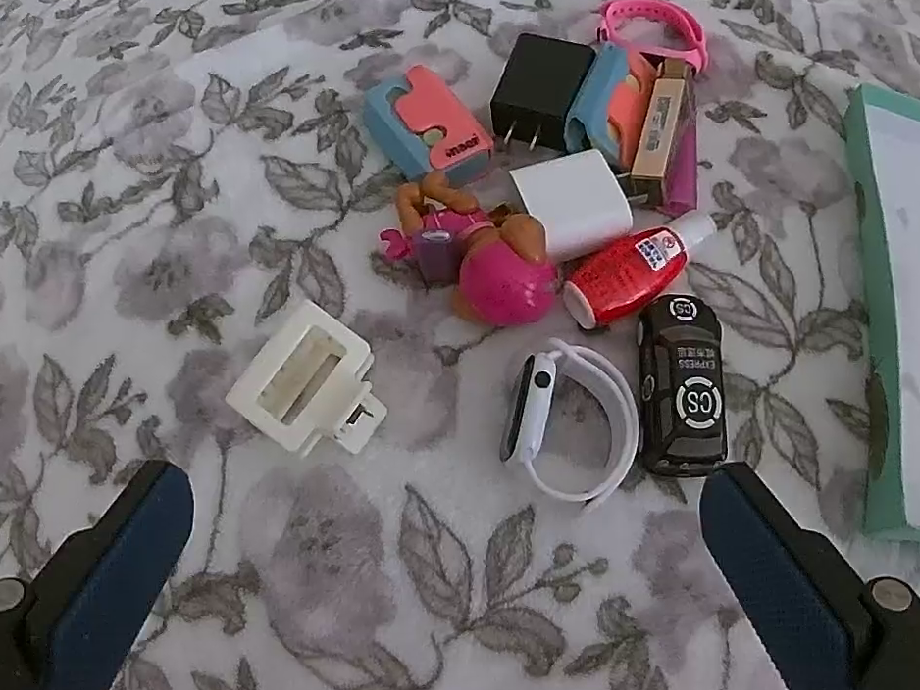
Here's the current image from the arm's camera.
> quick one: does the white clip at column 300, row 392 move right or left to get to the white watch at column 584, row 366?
right
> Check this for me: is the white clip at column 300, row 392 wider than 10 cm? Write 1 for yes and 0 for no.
0
